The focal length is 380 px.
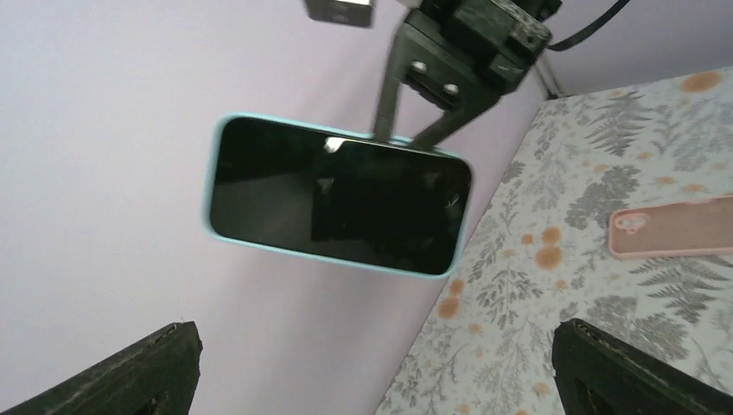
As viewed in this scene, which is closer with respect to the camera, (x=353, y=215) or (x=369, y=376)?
(x=353, y=215)

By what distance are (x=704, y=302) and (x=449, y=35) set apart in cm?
43.4

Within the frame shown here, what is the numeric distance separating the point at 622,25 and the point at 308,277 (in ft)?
2.239

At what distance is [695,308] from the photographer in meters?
0.405

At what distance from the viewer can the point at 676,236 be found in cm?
46.2

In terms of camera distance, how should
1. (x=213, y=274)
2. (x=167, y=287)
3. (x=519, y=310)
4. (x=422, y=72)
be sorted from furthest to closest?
(x=519, y=310), (x=213, y=274), (x=167, y=287), (x=422, y=72)

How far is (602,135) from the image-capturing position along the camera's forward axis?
64.2 cm

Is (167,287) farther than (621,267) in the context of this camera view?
No

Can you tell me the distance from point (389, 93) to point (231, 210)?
0.109 metres

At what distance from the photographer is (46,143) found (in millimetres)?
360

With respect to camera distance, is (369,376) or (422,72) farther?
(369,376)

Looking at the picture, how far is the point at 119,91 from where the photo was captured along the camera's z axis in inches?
15.40

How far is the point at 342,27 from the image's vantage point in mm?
533

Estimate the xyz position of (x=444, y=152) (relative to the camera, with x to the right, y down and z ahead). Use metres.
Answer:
(0.044, -0.031, 0.214)

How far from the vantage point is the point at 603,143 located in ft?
2.066

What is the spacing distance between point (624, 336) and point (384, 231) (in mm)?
388

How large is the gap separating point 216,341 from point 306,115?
313 millimetres

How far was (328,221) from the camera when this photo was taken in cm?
21.4

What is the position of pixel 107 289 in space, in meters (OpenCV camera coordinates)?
(-0.278, 0.088, 0.396)

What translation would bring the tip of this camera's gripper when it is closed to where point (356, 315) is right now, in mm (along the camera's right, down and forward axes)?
(-20, 134, 485)

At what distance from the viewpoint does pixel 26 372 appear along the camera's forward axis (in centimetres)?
36.5

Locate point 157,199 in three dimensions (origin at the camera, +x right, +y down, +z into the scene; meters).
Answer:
(-0.235, -0.008, 0.416)

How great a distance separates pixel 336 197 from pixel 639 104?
0.658m

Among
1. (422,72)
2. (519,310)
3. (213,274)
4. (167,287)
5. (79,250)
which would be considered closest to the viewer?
(422,72)

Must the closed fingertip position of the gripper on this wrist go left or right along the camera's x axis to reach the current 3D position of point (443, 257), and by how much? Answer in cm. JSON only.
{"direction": "right", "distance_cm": 4.3}

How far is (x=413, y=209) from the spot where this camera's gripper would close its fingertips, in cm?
12.6

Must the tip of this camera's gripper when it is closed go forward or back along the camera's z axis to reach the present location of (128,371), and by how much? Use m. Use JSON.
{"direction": "back", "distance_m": 0.026}
